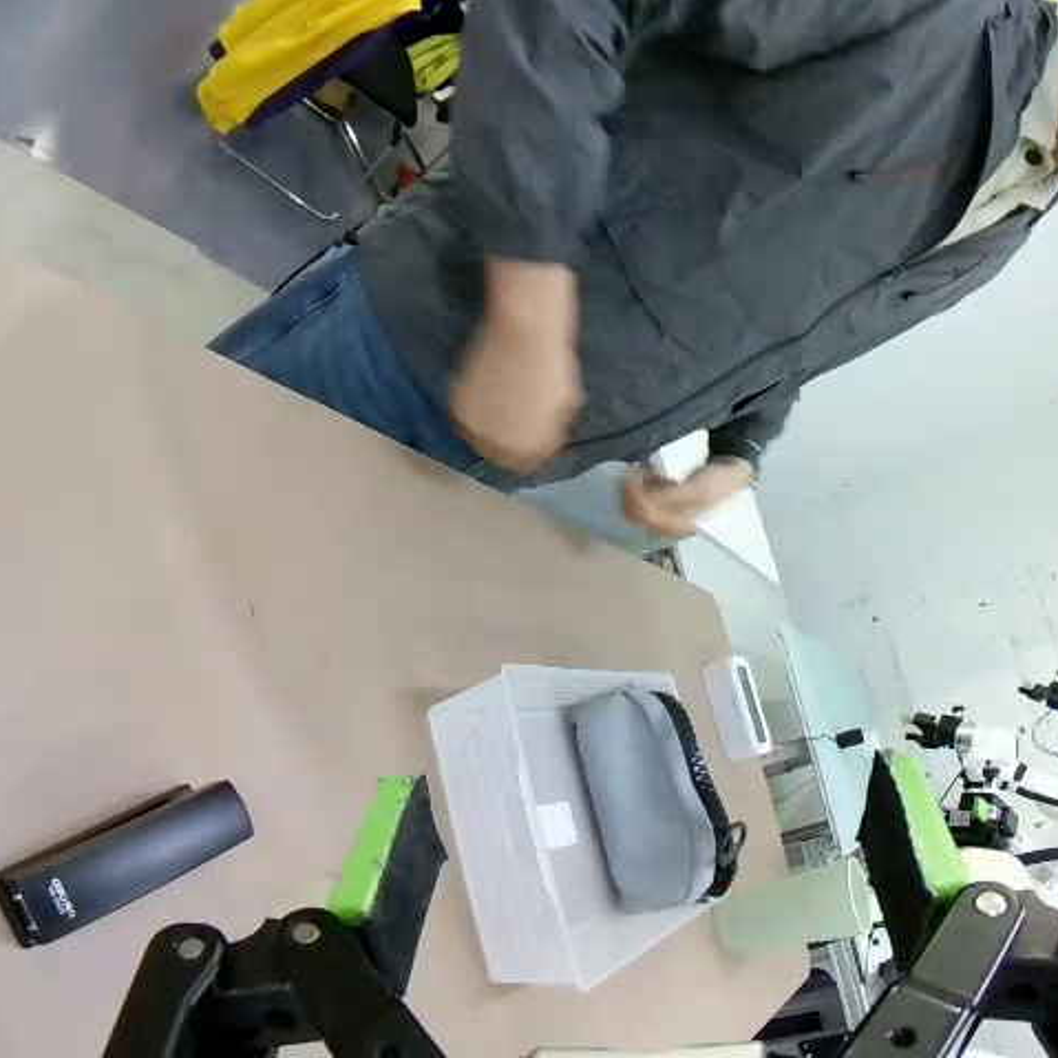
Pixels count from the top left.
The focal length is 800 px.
Prompt: How wide must the gripper open to fit around the grey pouch? In mm, please. Format: JSON
Response: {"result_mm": 101}

Prompt: From this vantage point, how far off is the grey pouch? In mm, please. Format: JSON
Response: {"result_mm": 622}

